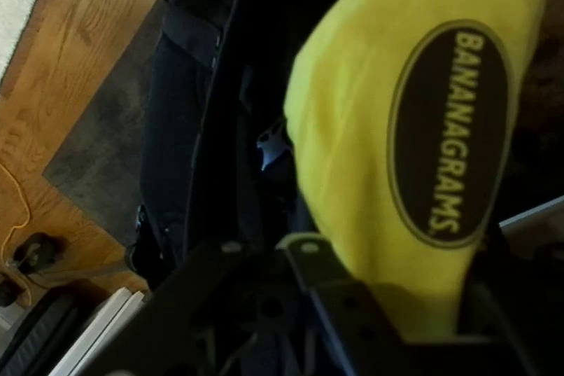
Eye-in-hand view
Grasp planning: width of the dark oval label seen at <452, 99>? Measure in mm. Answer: 27 millimetres
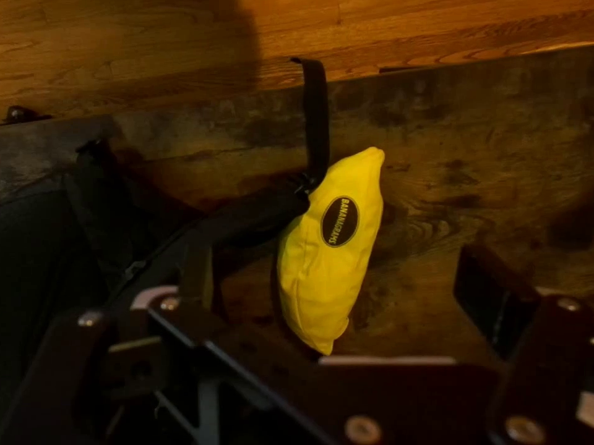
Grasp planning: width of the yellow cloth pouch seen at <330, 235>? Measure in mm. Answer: 82 millimetres
